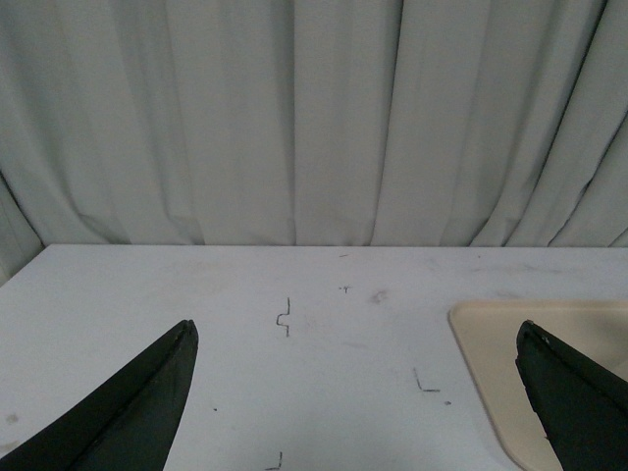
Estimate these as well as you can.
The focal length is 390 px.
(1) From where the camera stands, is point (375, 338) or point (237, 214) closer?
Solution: Going with point (375, 338).
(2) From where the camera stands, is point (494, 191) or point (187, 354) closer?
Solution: Going with point (187, 354).
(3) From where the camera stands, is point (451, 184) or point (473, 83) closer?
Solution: Going with point (473, 83).
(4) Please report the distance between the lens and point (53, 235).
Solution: About 0.602 metres.
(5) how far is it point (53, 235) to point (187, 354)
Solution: Roughly 0.632 metres.
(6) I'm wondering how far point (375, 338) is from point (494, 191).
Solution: Roughly 0.286 metres.
